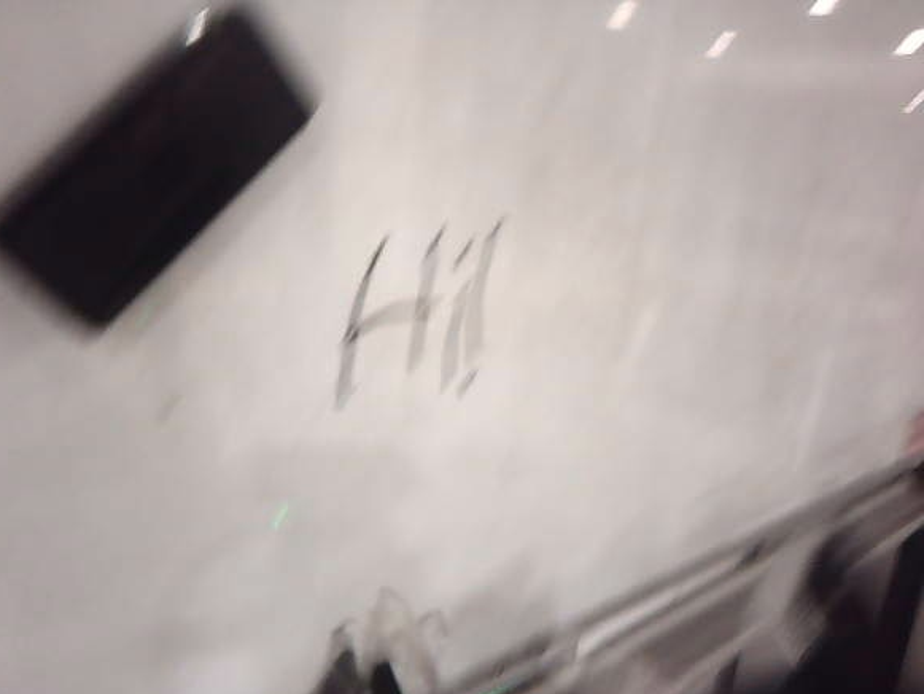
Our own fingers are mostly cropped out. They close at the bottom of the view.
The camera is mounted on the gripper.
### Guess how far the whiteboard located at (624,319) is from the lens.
Approx. 49.9 centimeters.

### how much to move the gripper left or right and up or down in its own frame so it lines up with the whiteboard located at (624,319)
Right by 14.1 centimeters and down by 12.3 centimeters.

